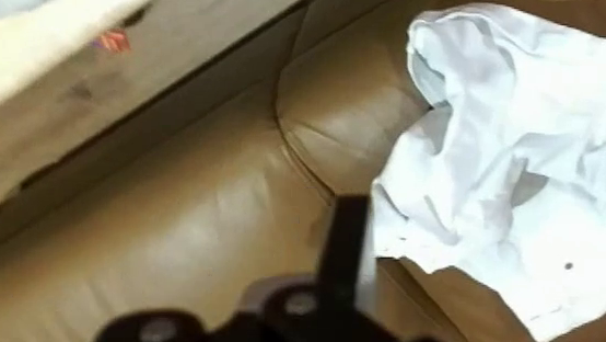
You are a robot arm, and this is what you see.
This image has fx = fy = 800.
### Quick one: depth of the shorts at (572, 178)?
75.6 cm

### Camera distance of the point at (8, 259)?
105.2 cm

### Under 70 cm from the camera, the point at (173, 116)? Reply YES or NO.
NO

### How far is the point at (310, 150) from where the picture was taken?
85.5 cm

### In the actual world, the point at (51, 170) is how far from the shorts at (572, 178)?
84.6 cm

